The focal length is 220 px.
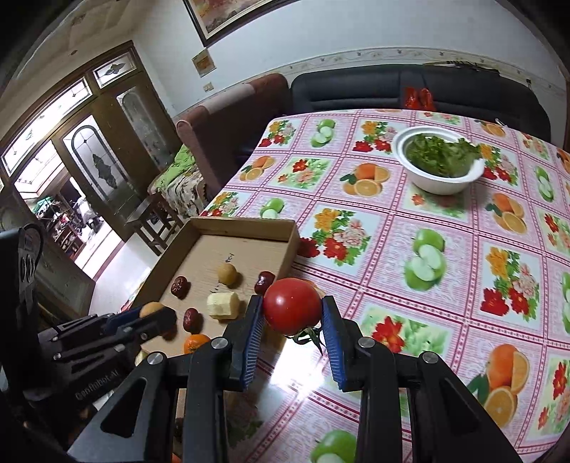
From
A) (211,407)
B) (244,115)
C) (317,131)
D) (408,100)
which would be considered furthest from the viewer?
(244,115)

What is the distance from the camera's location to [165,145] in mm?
2608

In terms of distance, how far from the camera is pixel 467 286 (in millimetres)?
175

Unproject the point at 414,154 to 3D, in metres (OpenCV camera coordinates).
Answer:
(0.179, -0.131, 0.263)

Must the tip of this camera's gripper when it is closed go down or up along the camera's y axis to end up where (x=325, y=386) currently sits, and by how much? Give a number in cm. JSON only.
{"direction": "down", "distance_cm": 9.2}

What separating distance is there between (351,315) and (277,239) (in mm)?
147

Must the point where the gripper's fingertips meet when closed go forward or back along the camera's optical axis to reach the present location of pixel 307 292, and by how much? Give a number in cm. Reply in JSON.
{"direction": "back", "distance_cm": 1.9}

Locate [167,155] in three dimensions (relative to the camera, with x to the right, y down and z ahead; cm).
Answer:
(-183.8, -133.0, 269.8)

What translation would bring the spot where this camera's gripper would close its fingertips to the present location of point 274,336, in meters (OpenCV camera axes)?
(-0.018, 0.059, 0.088)

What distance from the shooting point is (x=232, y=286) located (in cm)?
27.0

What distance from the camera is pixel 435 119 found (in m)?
0.317

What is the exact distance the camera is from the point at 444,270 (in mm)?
198

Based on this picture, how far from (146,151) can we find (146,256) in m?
1.574

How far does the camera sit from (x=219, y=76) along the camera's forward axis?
5.616ft

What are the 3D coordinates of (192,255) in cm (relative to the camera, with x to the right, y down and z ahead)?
(-16.3, 1.7, 33.8)

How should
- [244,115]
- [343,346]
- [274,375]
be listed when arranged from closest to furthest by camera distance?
1. [343,346]
2. [274,375]
3. [244,115]

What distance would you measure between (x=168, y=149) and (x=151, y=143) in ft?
1.017

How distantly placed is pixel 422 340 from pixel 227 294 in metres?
0.209

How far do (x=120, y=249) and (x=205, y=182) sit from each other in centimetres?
197.9

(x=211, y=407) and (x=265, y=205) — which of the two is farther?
(x=265, y=205)

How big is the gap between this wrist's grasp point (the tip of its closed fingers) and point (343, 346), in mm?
57

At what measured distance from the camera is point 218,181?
1347 mm

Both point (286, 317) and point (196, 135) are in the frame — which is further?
point (196, 135)

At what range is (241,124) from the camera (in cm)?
129.3

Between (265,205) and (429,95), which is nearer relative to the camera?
(265,205)

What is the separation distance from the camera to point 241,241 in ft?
1.066

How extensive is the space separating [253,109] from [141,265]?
5.892 feet
